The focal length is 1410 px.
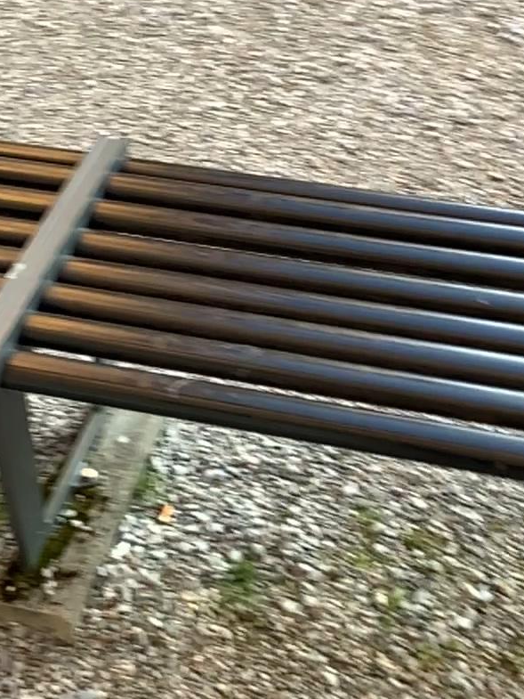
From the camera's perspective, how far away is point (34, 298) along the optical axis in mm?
1740

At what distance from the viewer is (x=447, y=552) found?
208 cm

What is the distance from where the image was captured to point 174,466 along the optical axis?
2.20 meters

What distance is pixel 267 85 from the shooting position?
10.4 ft

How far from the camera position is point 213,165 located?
2.91 metres

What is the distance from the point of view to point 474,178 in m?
2.86

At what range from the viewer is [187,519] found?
2123 millimetres

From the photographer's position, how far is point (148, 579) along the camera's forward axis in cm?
203
